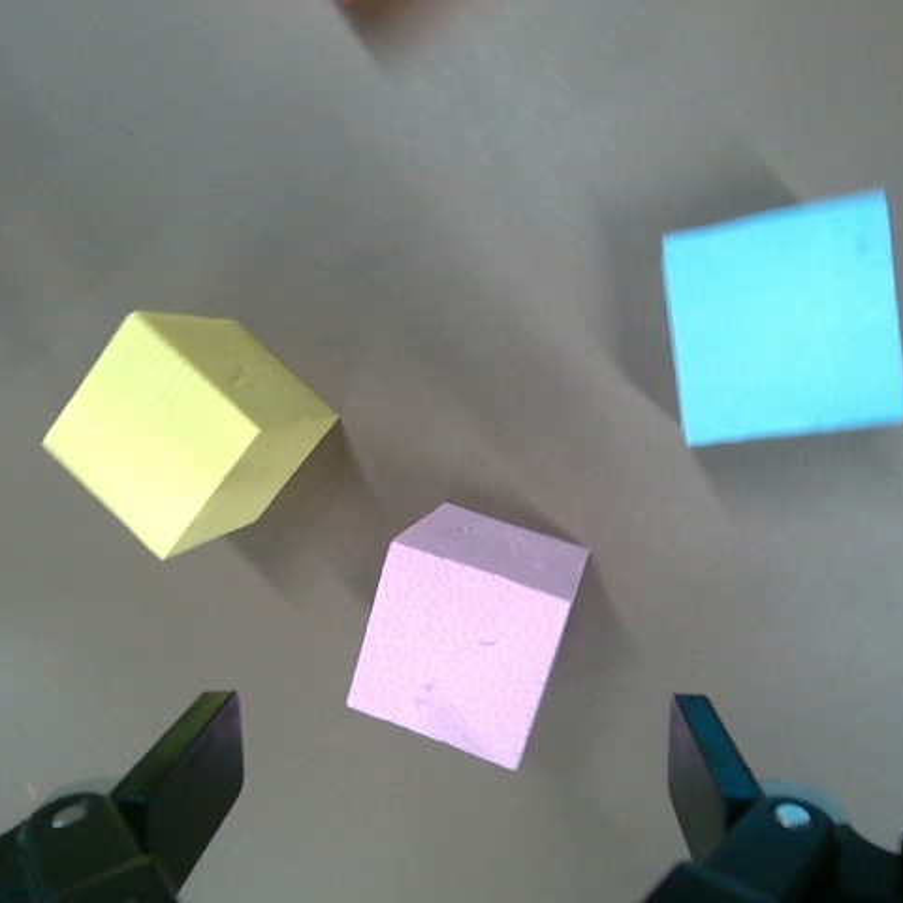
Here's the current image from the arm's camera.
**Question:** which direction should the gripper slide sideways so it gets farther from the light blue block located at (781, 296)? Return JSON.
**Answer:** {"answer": "left"}

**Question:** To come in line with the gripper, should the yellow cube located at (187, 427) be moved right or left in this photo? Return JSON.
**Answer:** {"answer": "right"}

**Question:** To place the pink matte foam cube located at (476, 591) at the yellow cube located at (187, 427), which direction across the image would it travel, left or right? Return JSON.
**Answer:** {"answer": "left"}

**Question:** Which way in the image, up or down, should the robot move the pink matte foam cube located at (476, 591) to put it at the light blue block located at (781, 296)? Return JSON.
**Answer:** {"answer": "up"}

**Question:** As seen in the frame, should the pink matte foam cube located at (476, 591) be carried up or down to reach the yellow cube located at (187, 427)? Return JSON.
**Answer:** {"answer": "up"}

